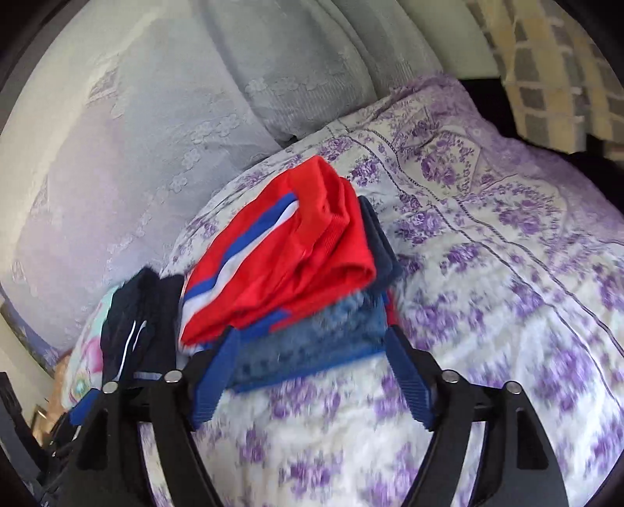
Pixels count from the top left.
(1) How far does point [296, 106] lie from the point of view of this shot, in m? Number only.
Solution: 0.41
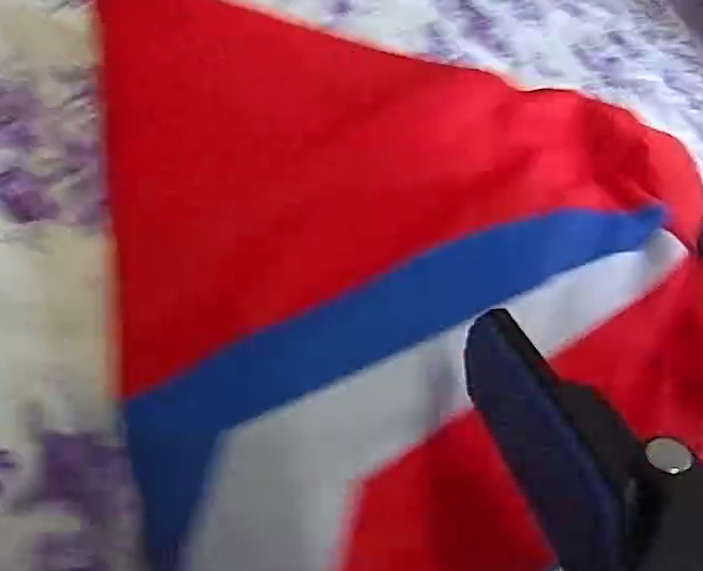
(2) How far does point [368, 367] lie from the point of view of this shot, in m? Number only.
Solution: 0.14
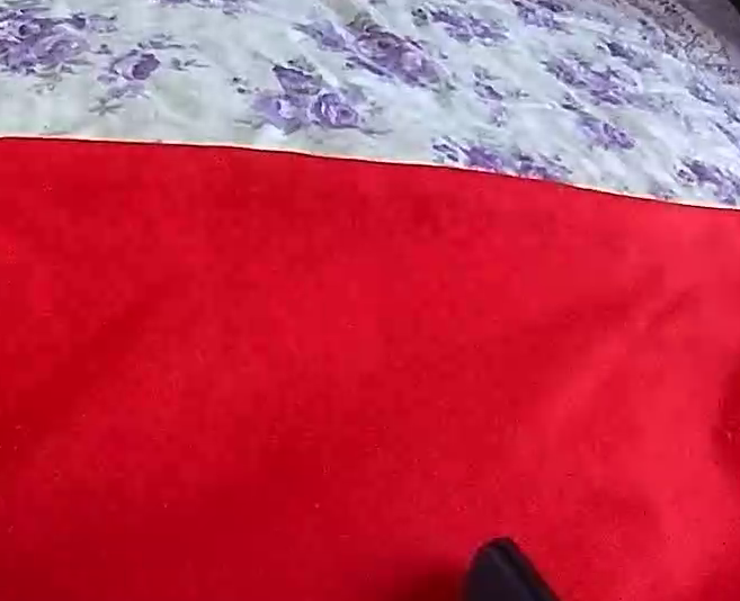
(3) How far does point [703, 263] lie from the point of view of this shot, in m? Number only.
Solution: 0.22
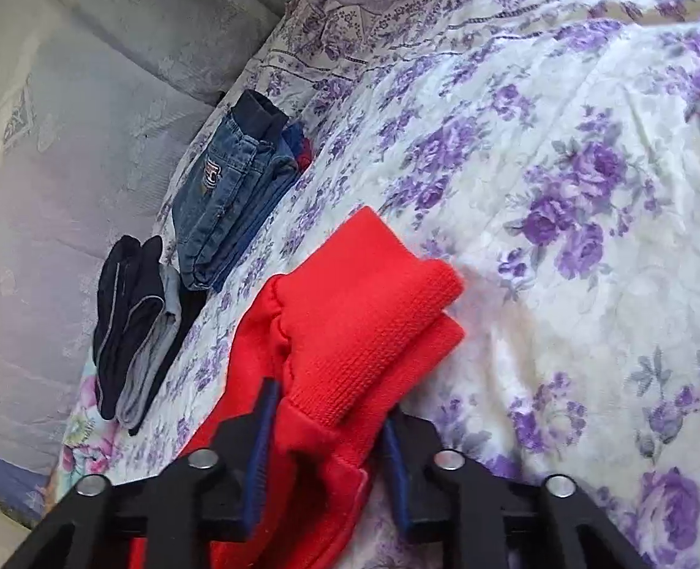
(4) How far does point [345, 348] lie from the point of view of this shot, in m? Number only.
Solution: 0.10
